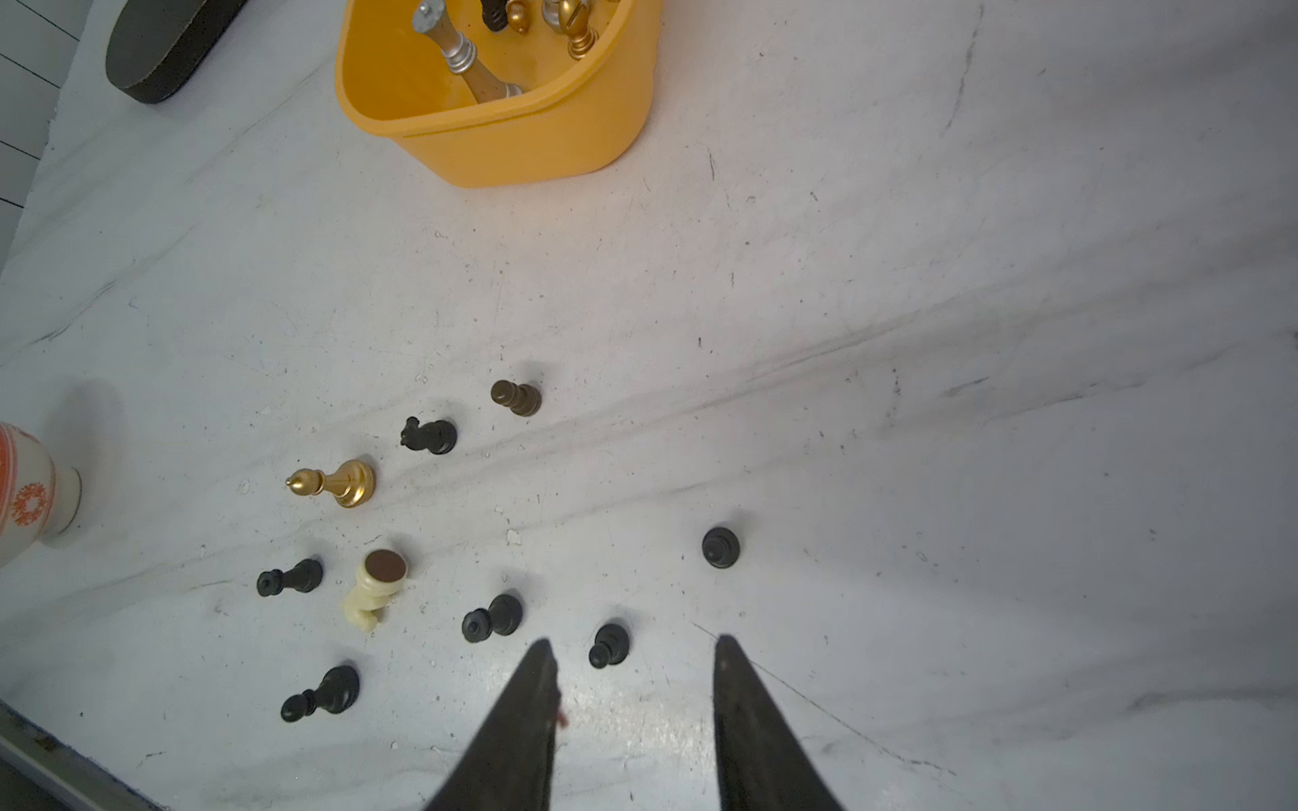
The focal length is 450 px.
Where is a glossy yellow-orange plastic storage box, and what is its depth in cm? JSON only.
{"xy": [561, 130], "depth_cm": 21.0}
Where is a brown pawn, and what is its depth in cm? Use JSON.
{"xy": [520, 398], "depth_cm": 22.3}
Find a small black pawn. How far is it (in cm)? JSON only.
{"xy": [330, 697], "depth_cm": 22.9}
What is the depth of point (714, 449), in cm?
20.5
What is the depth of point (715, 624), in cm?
19.2
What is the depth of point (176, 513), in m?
0.310
